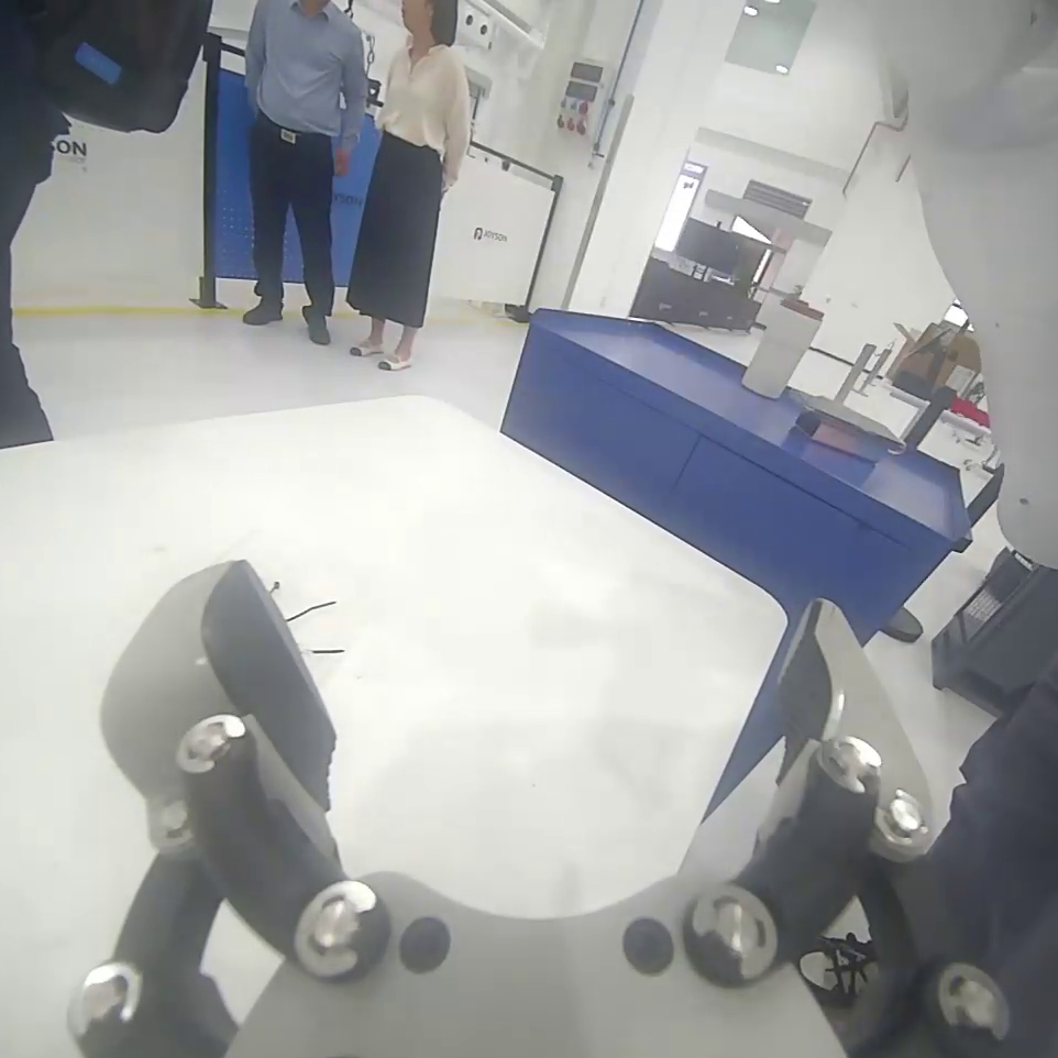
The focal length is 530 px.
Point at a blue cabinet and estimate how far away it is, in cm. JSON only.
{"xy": [718, 461], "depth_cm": 68.3}
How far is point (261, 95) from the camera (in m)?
2.14
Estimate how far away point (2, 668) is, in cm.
27.7
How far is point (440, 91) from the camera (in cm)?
214.7
